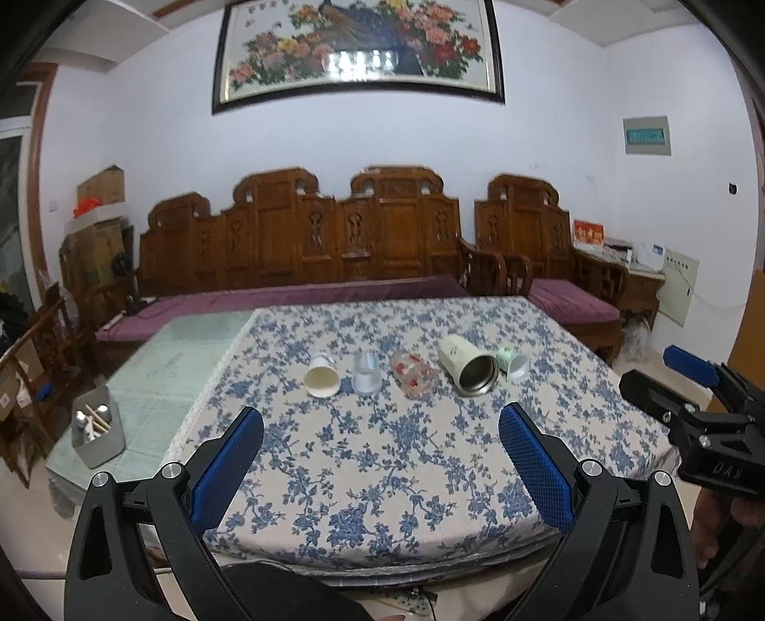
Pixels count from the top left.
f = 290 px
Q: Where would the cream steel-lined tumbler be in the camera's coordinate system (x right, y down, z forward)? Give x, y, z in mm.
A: (152, 72, 512)
